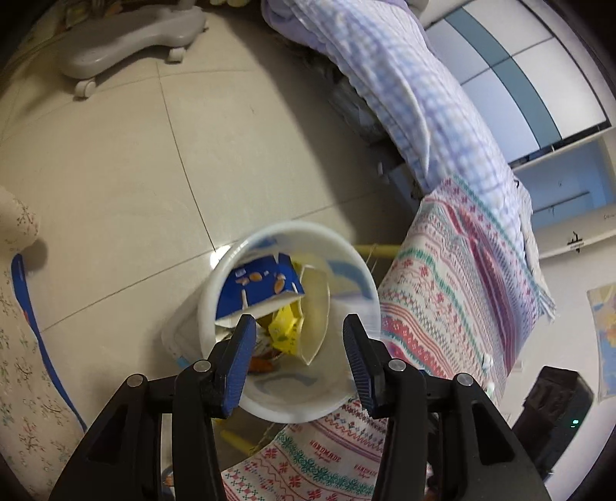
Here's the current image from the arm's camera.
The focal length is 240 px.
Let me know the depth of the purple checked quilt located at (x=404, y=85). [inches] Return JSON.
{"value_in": 16.3}
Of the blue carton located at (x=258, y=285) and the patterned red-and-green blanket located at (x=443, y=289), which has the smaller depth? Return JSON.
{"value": "blue carton"}
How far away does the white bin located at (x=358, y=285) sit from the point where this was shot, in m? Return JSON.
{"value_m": 0.254}
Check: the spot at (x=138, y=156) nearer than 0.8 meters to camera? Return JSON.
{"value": true}
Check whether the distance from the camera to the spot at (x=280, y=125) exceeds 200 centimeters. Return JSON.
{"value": false}
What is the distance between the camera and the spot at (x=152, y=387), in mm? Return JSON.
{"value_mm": 64}
